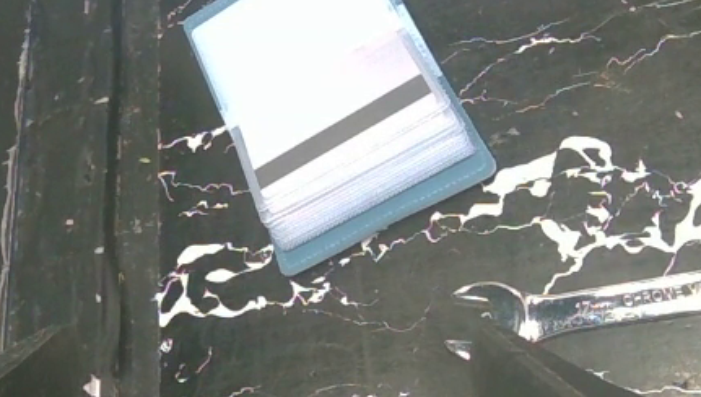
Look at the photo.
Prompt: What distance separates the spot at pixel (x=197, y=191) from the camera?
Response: 0.360 m

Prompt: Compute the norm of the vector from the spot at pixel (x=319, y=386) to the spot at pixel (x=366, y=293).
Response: 0.045 m

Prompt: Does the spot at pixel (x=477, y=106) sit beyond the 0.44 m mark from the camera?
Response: no

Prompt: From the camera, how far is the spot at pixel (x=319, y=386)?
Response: 0.299 m

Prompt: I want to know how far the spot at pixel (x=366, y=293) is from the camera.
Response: 0.309 m

